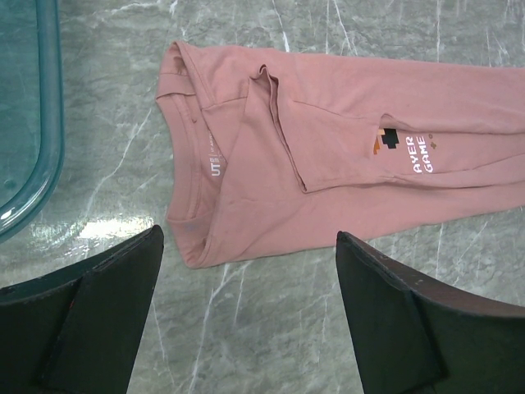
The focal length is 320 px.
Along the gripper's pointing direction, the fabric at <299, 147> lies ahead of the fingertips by 0.21 meters.
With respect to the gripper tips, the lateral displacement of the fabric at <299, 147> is 0.05 meters right.
